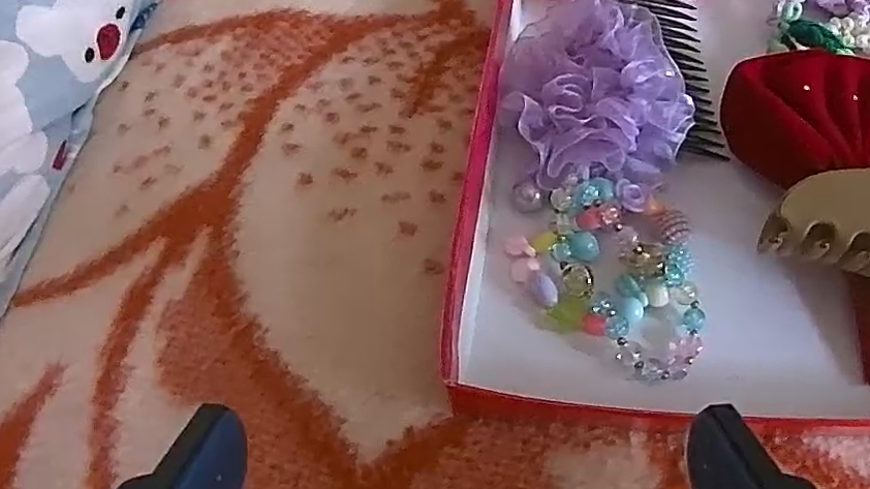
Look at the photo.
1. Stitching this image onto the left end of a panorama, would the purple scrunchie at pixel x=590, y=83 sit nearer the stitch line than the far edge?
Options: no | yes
yes
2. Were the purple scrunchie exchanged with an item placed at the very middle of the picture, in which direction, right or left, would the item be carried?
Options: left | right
right
